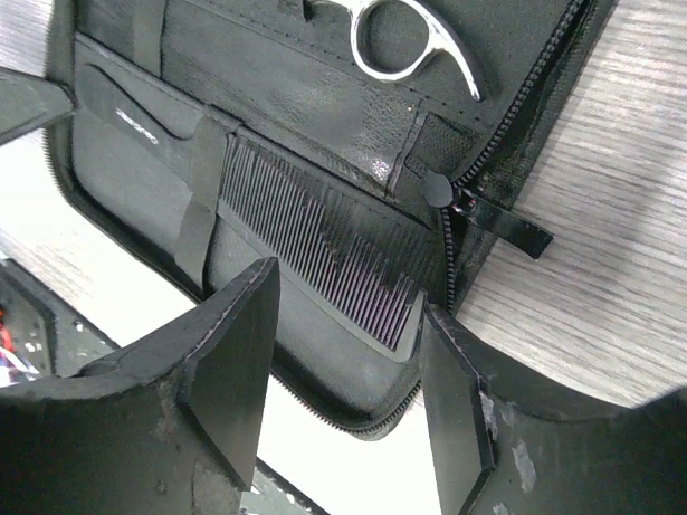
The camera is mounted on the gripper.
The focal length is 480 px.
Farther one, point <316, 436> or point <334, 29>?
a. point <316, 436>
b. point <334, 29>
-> a
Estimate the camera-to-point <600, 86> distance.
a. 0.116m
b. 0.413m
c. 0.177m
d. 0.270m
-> a
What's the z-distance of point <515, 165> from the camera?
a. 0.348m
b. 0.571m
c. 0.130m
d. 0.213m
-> c
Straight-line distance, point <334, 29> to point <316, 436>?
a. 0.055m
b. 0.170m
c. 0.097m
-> b
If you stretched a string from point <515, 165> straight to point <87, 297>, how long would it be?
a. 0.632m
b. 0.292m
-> b
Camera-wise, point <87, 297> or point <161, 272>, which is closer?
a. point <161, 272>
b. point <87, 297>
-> a
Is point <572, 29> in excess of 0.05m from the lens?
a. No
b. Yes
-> b
